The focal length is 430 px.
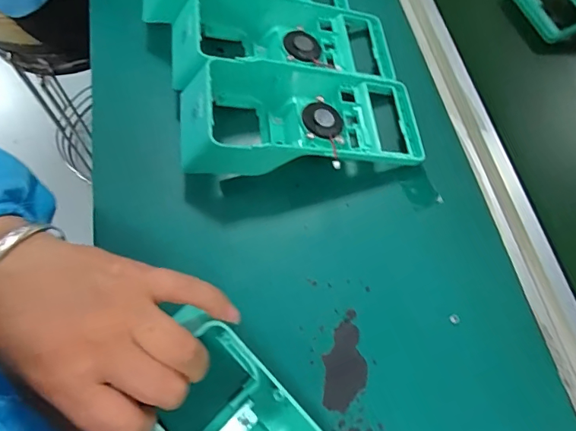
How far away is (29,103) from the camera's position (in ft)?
3.23

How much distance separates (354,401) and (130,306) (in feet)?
0.51

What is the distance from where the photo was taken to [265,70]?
337 millimetres

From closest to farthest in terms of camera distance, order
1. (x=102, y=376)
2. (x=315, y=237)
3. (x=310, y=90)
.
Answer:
(x=102, y=376), (x=315, y=237), (x=310, y=90)

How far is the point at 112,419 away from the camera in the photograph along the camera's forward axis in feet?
0.68

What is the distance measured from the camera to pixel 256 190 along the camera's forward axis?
1.125 feet

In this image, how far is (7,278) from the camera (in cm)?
22.3

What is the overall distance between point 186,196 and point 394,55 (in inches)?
9.01

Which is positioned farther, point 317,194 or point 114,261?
point 317,194

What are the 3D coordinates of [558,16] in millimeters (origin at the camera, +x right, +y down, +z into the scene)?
(285, -210, 451)

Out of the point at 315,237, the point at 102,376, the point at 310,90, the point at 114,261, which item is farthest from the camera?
the point at 310,90

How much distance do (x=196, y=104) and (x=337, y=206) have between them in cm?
13.1

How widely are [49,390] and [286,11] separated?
1.114 ft

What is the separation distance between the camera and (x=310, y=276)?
0.31 metres

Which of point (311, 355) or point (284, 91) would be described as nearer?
point (311, 355)

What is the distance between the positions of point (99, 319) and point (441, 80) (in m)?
0.34

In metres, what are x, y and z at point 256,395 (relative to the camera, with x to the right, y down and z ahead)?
(-0.020, 0.114, 0.271)

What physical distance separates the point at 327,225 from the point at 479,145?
0.15 meters

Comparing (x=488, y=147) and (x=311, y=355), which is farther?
(x=488, y=147)

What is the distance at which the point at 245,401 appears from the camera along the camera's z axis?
271 millimetres

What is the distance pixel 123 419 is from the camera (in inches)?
8.25

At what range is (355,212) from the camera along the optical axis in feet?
1.09

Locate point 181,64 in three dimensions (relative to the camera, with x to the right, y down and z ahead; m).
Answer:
(-0.085, -0.121, 0.343)
